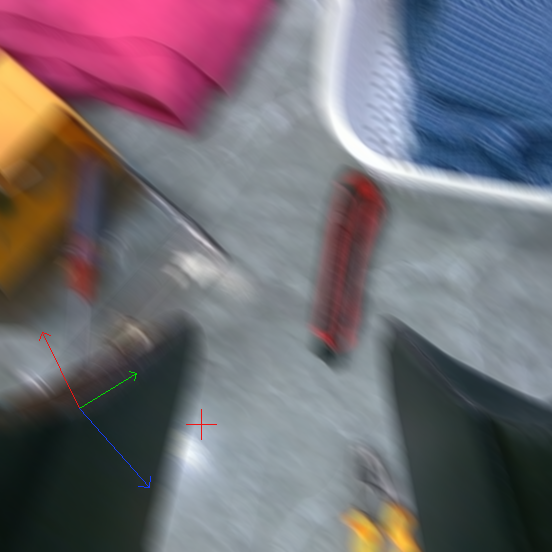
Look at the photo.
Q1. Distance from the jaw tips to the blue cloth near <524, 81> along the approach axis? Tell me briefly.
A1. Something like 25.7 cm.

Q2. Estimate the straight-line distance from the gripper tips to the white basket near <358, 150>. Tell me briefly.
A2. Looks like 19.3 cm.

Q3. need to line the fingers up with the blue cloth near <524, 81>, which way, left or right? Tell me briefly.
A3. Right for the blue cloth near <524, 81>.

